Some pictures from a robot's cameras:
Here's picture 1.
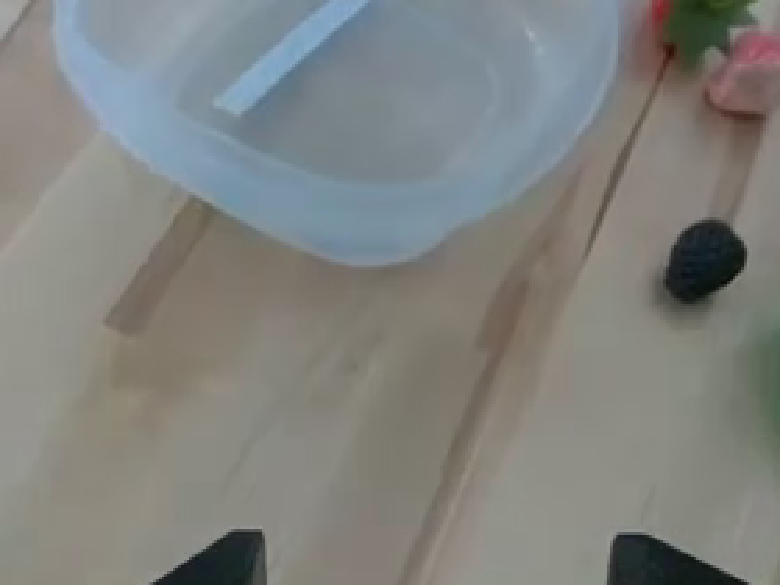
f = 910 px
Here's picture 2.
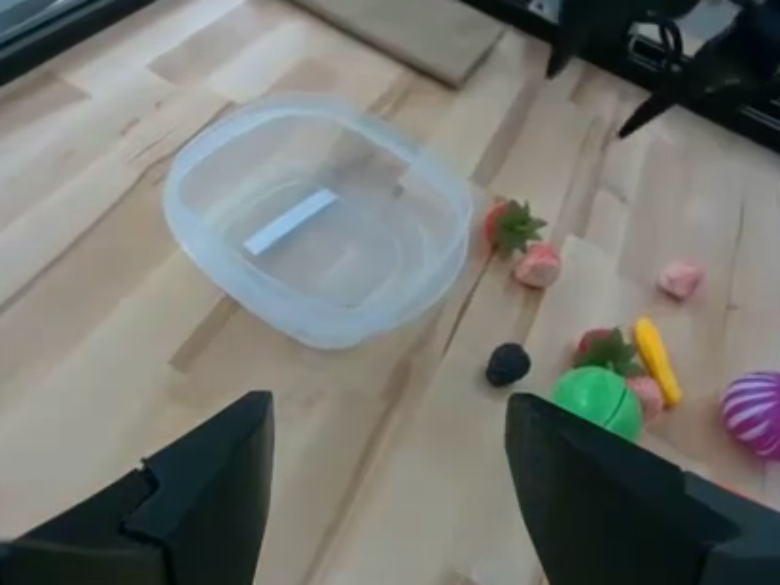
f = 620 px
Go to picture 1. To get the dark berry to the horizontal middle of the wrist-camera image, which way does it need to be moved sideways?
left

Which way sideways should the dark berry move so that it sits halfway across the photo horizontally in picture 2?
left

